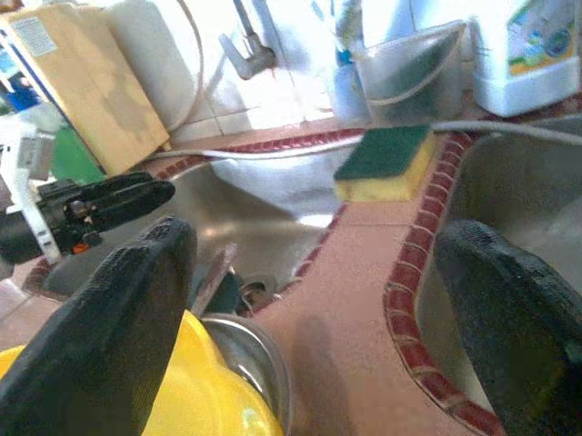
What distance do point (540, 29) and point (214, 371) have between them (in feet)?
1.221

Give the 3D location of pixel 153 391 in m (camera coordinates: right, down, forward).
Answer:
(-0.028, 0.037, 0.075)

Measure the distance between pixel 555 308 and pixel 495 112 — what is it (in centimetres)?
36.2

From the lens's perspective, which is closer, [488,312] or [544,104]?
[488,312]

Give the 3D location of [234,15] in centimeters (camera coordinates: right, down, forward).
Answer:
(-8.6, -29.7, 55.0)

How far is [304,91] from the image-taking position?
570mm

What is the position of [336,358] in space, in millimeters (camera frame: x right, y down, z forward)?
(25, 80, 200)

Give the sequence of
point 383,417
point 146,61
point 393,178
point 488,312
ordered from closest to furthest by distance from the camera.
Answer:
1. point 488,312
2. point 383,417
3. point 393,178
4. point 146,61

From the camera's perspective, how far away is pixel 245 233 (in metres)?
0.672

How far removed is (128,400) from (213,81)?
64.9 cm

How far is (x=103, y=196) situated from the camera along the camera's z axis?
0.318 meters

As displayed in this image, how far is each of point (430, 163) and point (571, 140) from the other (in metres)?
0.127

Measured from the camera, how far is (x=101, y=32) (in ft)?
2.077

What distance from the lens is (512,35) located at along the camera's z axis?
1.044 ft

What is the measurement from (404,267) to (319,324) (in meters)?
0.069

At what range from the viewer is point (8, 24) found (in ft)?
1.731

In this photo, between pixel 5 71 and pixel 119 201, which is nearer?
pixel 119 201

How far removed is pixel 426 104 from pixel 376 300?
0.235m

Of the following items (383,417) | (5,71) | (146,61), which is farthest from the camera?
(146,61)

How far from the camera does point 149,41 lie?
663 millimetres

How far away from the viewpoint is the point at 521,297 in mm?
67

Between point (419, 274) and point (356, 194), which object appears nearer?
point (419, 274)

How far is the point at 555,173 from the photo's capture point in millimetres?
357
